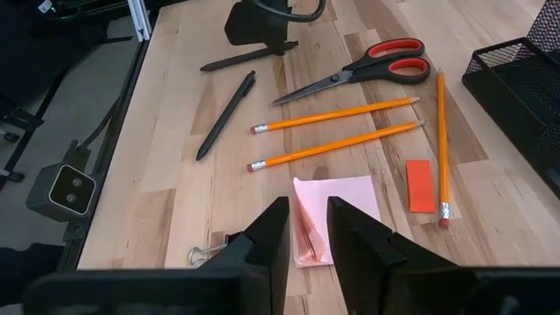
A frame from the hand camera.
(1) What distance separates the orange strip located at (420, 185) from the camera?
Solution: Around 0.251 m.
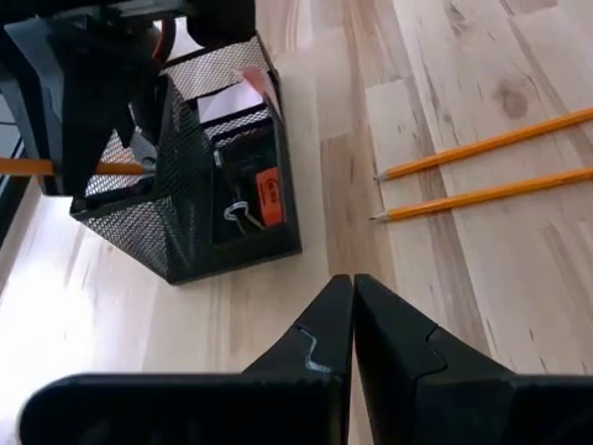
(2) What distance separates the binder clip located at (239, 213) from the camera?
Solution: Around 0.269 m.
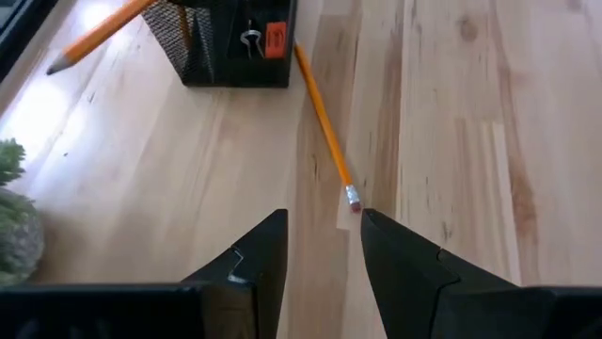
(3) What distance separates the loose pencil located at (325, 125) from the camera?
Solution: Around 0.269 m.
